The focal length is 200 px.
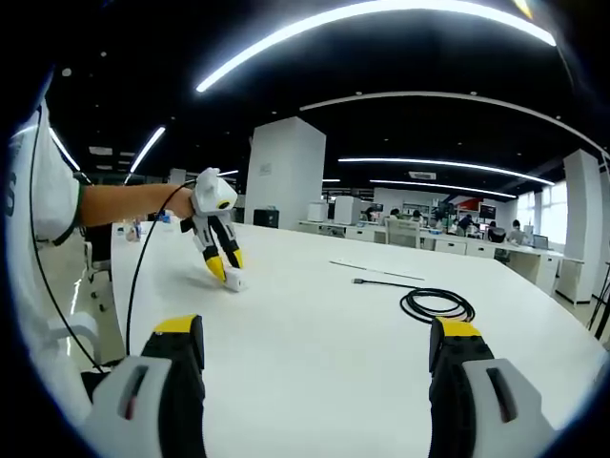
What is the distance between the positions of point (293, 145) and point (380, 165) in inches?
112.89

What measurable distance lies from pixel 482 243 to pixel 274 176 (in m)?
3.33

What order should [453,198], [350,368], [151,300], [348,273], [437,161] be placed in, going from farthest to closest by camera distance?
1. [453,198]
2. [437,161]
3. [348,273]
4. [151,300]
5. [350,368]

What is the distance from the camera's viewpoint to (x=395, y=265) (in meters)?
0.64

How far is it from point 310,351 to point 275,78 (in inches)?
119.20

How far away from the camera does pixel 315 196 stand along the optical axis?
3.86 m

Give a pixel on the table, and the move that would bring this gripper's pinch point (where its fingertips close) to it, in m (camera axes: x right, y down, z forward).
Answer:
[315,324], offset (-0.013, 0.072, 0.134)

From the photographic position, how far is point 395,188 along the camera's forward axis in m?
5.37

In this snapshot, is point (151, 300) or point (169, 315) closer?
point (169, 315)

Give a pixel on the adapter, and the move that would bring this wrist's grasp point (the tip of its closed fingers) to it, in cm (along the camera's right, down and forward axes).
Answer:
(234,282), offset (-15.8, 3.4, 20.9)

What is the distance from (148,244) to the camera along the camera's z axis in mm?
561

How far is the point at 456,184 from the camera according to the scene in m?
4.56

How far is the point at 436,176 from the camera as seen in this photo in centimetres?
477.5

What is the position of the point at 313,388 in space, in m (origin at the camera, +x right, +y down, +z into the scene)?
(-0.003, 0.139, 0.141)

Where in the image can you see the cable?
(434, 303)

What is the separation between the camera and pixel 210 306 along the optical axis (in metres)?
0.27

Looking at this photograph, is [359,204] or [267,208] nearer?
[359,204]

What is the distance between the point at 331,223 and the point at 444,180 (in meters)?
4.16

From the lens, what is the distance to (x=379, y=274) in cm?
53.4

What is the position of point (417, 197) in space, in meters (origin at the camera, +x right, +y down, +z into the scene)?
(2.866, -0.994, 5.103)
